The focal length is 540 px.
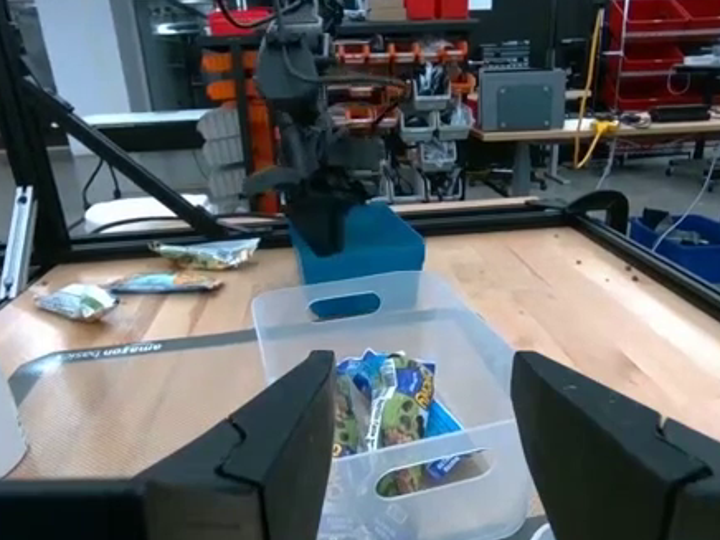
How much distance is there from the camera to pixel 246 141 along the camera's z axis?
7.994 ft

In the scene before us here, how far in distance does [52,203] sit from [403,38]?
6.196 feet

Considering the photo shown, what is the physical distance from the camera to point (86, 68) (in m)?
4.406

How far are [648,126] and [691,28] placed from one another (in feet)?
5.977

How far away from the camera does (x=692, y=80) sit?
3400 mm

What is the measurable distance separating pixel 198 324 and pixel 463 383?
26.7 centimetres

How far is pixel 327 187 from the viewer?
0.564 m

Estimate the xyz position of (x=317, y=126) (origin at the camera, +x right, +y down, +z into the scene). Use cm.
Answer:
(-4.2, -14.3, 53.8)

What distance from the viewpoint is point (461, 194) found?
2.456m

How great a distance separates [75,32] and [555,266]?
4856 millimetres

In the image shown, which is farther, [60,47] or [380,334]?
[60,47]

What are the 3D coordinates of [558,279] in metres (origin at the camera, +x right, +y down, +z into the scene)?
(0.222, 0.011, 0.590)

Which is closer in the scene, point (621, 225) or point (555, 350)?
point (555, 350)

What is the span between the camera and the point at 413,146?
237.7 cm

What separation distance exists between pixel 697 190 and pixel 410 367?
12.234ft

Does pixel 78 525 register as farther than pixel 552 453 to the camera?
No

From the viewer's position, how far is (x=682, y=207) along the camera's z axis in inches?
120.35

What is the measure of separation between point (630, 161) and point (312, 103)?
4205 mm

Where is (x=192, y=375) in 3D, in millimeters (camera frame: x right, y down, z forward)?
(-137, 87, 440)

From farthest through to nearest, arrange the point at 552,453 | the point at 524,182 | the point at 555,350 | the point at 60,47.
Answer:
the point at 60,47 → the point at 524,182 → the point at 555,350 → the point at 552,453

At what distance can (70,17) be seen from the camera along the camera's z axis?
4.297 metres

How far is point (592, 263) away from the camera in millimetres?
626

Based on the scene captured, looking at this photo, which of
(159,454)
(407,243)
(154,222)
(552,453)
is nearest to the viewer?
(552,453)
